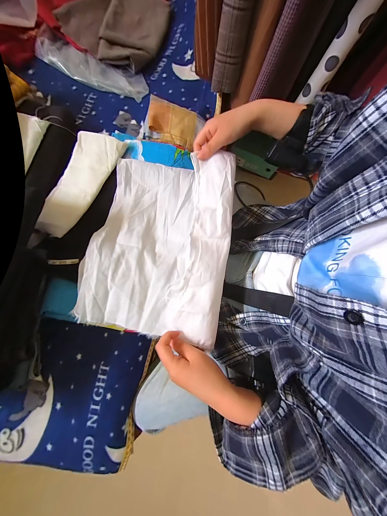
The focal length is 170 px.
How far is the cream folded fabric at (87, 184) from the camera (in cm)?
41.8
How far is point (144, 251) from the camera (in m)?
0.294
